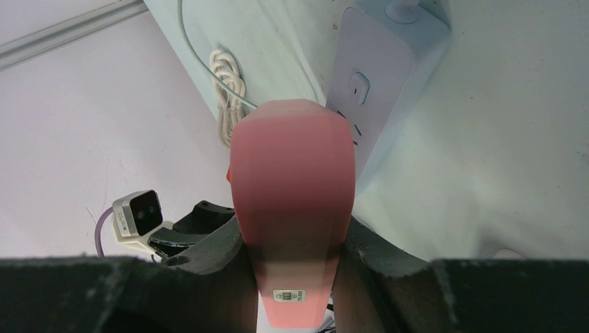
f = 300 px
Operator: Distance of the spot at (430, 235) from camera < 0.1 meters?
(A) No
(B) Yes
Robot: (A)
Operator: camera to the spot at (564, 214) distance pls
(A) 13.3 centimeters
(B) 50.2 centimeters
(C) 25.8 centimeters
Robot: (A)
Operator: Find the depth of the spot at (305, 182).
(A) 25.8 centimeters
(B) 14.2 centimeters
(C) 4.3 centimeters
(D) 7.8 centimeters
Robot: (D)
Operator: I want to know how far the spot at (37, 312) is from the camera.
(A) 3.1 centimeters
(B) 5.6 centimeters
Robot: (A)
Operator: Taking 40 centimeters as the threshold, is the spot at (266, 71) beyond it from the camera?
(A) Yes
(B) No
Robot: (B)
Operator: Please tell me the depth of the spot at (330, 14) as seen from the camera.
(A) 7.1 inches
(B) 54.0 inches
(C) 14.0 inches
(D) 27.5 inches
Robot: (A)
